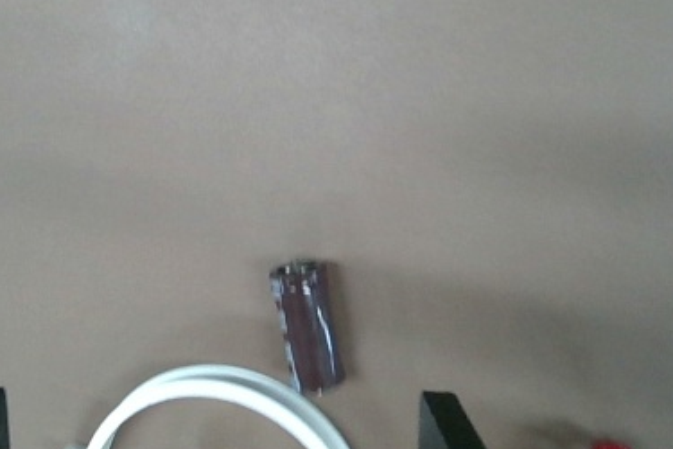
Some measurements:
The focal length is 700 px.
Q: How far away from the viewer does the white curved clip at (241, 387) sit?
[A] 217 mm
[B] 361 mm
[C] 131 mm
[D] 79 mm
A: [B]
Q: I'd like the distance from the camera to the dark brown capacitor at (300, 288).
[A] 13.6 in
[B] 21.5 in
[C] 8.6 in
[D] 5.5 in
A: [A]
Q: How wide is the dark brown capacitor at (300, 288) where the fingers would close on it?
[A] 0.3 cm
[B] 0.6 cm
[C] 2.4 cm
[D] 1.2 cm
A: [C]
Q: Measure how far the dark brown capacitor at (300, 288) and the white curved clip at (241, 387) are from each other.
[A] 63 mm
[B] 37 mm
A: [A]
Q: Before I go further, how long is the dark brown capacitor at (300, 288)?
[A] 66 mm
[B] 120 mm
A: [A]
